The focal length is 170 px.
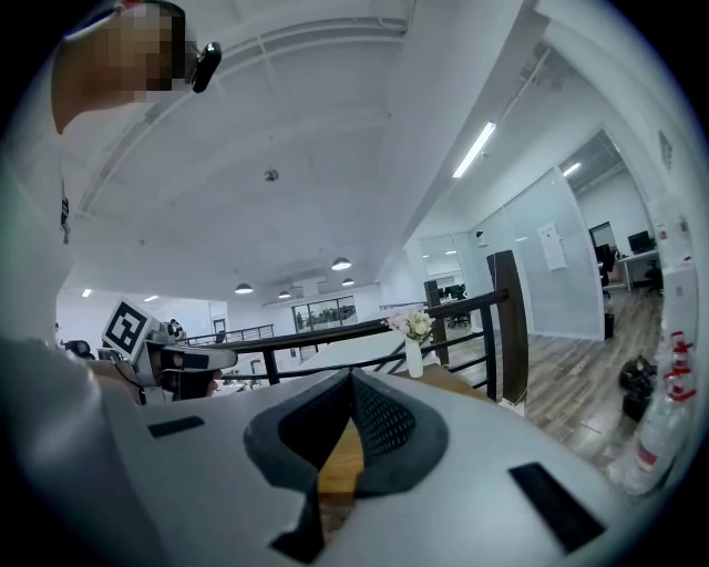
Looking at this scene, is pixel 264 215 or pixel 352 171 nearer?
pixel 352 171

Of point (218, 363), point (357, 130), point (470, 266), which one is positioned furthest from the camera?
point (470, 266)

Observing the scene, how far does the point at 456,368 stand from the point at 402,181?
7.487 ft

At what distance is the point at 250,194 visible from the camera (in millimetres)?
2601

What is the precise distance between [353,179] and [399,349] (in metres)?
3.080

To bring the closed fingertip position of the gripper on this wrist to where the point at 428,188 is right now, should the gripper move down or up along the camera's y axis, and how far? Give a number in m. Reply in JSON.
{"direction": "up", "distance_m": 1.065}

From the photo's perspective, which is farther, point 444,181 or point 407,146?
point 407,146

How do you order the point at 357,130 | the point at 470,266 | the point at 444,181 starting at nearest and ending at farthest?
the point at 444,181 → the point at 357,130 → the point at 470,266

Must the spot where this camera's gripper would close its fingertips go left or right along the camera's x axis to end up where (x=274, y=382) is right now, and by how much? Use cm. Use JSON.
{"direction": "left", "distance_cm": 48.0}

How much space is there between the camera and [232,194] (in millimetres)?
2426

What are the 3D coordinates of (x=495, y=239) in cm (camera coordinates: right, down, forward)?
(278.4, -92.3, 264.6)

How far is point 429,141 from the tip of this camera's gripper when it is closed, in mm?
1901

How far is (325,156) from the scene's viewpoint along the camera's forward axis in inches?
89.59

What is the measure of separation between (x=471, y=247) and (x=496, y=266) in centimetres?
307.6

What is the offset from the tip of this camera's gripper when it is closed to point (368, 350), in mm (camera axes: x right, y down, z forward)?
(223, 850, 2190)

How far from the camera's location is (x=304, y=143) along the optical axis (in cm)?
195.1

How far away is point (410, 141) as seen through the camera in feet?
4.897

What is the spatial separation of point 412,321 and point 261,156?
115.37 inches

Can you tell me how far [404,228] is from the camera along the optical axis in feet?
8.123

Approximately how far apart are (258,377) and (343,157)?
3.104m

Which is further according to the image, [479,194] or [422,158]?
[479,194]

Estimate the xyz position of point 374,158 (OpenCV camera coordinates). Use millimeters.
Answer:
(379, -2217, 2488)

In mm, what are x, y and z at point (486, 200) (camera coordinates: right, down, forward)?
(2592, -1668, 2545)

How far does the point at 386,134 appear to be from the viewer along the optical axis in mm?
1994

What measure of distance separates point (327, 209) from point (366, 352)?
3.113 metres

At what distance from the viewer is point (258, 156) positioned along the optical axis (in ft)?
6.336

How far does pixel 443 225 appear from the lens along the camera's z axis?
348.3 centimetres
